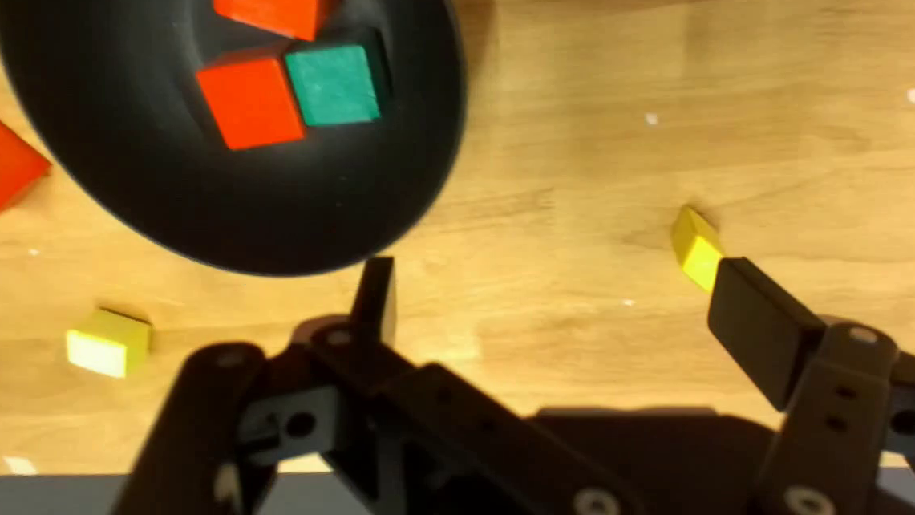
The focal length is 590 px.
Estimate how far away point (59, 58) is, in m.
0.229
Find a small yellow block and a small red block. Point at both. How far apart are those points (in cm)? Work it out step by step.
Small yellow block: pixel (107, 341), depth ≈ 34.6 cm
Small red block: pixel (246, 88), depth ≈ 24.4 cm
Offset across the image ≈ 17.1 cm
Depth offset = 34.6 − 24.4 = 10.2 cm
Total distance = √(offset across the image² + depth offset²) = √(17.1² + 10.2²) = 19.9 cm
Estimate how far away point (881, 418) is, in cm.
8.6
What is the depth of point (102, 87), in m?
0.247
